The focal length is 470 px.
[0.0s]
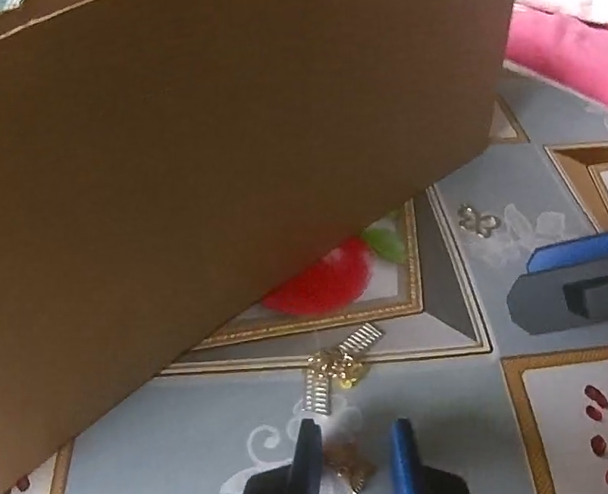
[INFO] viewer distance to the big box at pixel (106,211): 10.1 cm
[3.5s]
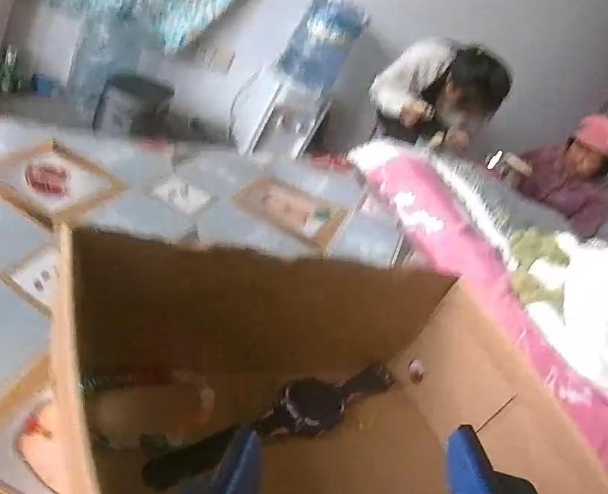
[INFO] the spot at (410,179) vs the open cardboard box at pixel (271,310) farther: the spot at (410,179)
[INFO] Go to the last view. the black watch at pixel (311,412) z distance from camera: 30.5 cm
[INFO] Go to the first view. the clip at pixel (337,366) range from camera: 14.0 cm
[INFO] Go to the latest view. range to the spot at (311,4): 168.9 cm
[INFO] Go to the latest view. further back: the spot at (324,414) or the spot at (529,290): the spot at (529,290)
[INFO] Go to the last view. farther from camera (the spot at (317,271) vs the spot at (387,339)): the spot at (387,339)
